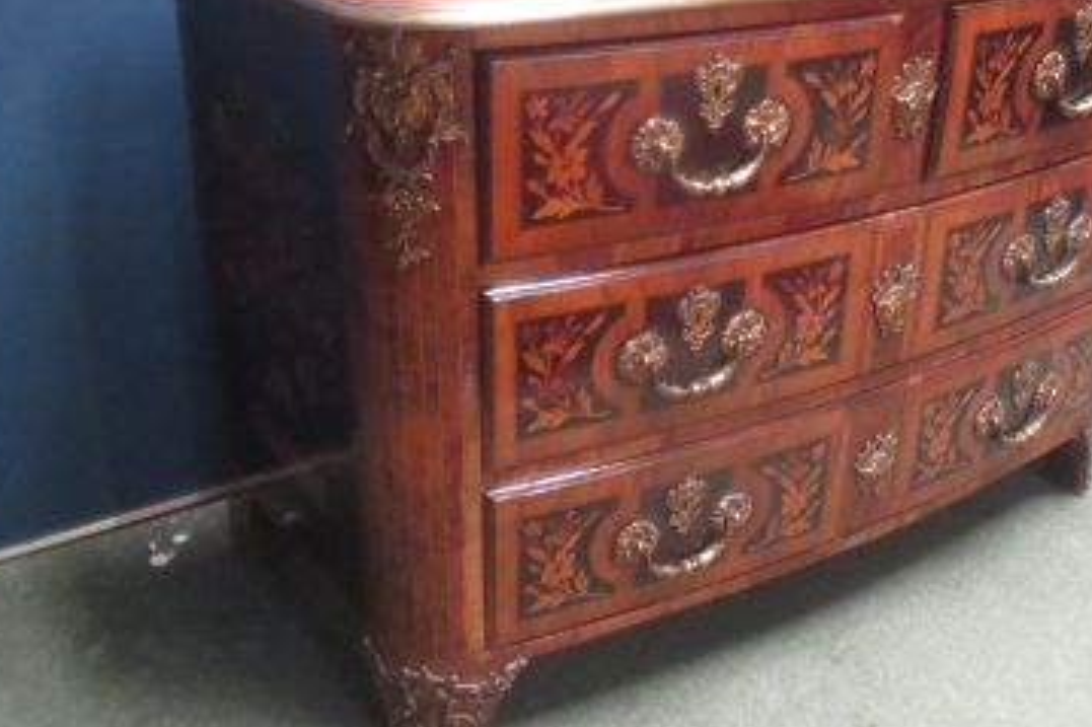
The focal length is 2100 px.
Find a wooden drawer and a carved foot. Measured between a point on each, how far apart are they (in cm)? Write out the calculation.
Wooden drawer: pixel (786, 482), depth ≈ 242.1 cm
Carved foot: pixel (442, 710), depth ≈ 234.2 cm
Difference across the image ≈ 45.9 cm
Depth difference = 242.1 - 234.2 = 7.9 cm
Straight-line distance = sqrt(difference across the image^2 + depth difference^2) = sqrt(45.9^2 + 7.9^2) = 46.6 cm
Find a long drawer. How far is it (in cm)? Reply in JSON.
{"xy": [795, 308], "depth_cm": 231.3}
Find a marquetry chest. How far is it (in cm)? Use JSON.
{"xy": [664, 214], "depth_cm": 216.9}
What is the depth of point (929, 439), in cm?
255.5
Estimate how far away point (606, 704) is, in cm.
251.1
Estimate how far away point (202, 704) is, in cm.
247.1
